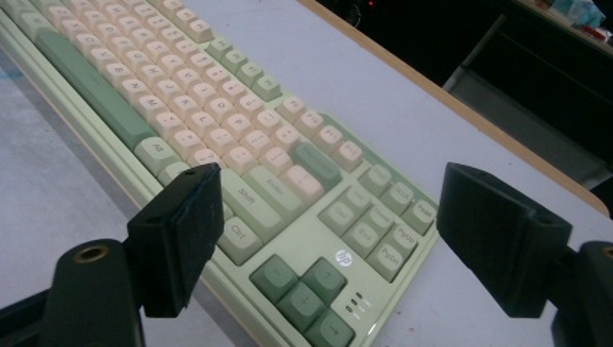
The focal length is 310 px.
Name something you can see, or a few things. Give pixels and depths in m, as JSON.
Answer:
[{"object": "arrow keys", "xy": [304, 289], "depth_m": 0.156}]

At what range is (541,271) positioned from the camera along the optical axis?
2.74 inches

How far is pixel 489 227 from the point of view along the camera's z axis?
0.264 feet

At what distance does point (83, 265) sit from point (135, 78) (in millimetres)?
190

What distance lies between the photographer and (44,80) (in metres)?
0.199

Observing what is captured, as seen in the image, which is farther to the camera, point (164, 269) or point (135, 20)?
point (135, 20)

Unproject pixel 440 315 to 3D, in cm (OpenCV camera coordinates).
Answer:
(9.0, 9.4, 20.7)

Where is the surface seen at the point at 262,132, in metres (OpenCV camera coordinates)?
(-0.030, -0.030, 0.220)

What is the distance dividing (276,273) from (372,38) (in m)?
1.935

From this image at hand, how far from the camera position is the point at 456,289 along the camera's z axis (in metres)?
0.225

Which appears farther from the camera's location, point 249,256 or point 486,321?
point 486,321

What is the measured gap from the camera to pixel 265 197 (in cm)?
18.6

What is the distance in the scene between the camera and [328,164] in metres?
0.212

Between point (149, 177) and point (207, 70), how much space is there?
105 mm

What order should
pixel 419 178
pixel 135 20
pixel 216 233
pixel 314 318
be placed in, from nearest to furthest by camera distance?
pixel 216 233, pixel 314 318, pixel 135 20, pixel 419 178

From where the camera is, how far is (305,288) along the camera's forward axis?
6.16 inches

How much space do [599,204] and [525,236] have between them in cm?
50.3

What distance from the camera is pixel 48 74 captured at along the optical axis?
0.201 m
